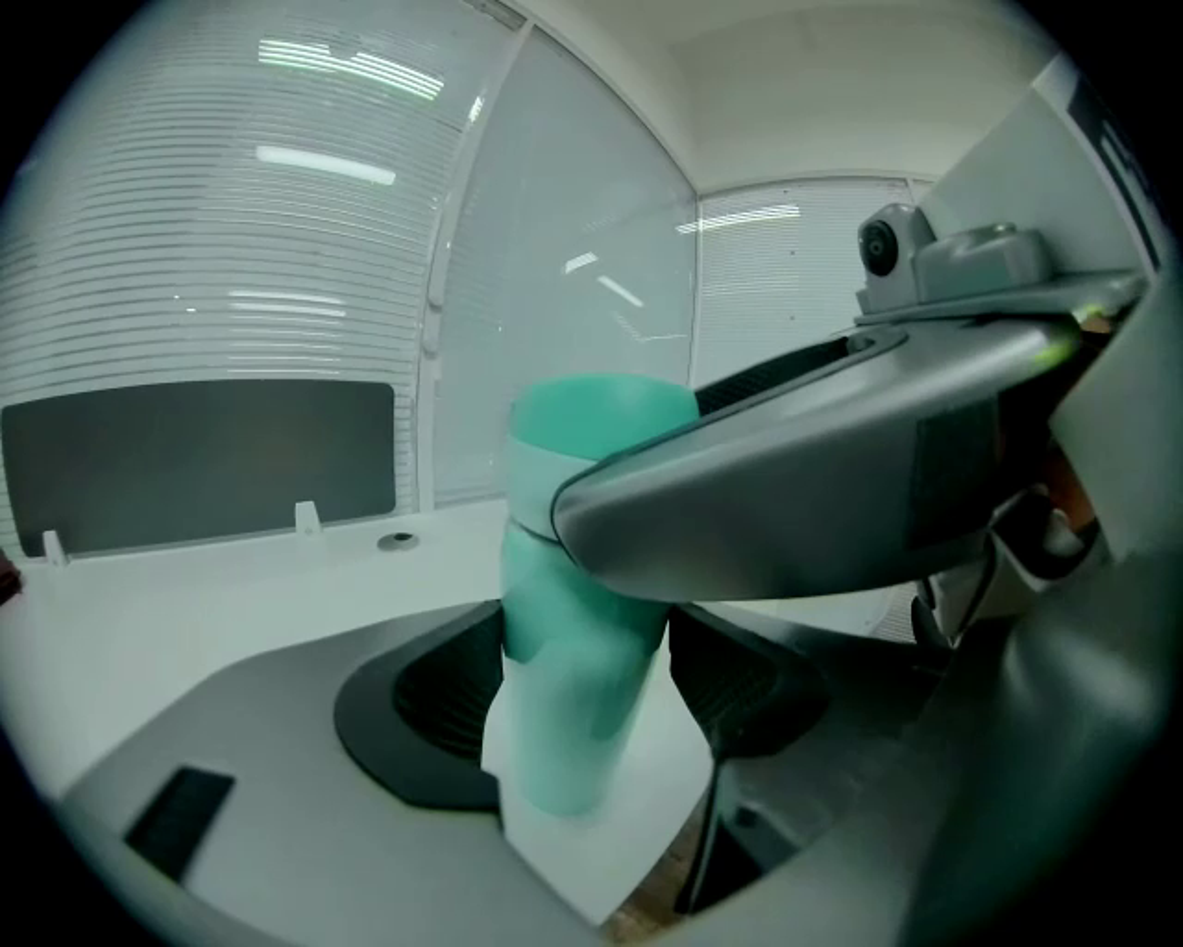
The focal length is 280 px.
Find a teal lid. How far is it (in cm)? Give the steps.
Pixel: (581, 415)
Edges: (604, 374), (604, 457)
Apparent span = 457 - 374 = 83 px
Real span ~ 1.9 cm
Depth = focal length * real span / apparent span = 280 * 1.9 / 83 = 6.4 cm
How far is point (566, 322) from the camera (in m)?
0.737
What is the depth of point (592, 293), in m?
0.783
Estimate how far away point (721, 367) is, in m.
1.308
